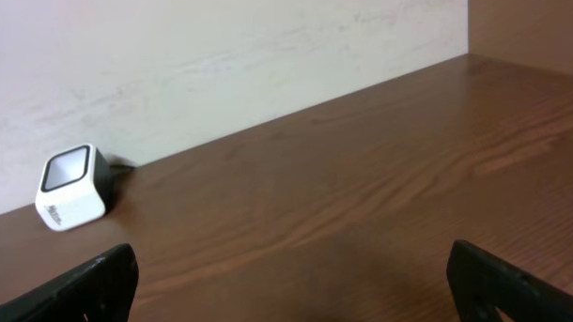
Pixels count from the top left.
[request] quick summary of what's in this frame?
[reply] A mostly empty brown surface with a small white boxy object at the left, a white wall-like panel behind it, and black gripper fingers at the bottom corners.
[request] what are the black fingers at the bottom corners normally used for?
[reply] gripping and picking up objects
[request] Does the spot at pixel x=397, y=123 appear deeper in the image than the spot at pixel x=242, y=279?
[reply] Yes
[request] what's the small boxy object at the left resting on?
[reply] the brown surface
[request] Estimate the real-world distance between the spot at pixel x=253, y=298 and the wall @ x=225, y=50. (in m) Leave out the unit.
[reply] 0.404
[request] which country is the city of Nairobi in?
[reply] Nairobi is in Kenya.
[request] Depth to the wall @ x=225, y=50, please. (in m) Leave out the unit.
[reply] 0.521
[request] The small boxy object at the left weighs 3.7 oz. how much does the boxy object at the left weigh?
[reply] 3.7 oz
